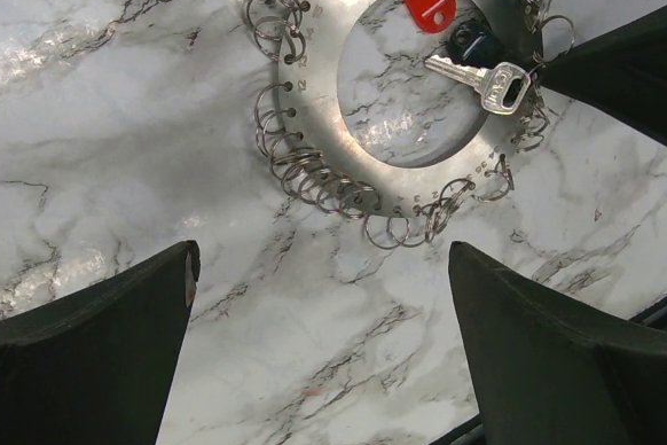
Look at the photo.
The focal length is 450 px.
Prompt: Turned upside down by a half turn, would the image show the silver key at (494, 82) in its right half?
Response: no

Prompt: Suppose the gripper picks items starting from the bottom of the frame and working up. Which of the red tag at (431, 1) or the silver key at (494, 82) does it pick second?
Response: the red tag

Prompt: Fill the blank with right or left so the sentence is correct for the camera view: 'The gripper is not to the ___ of the red tag at (431, 1).'
Response: right

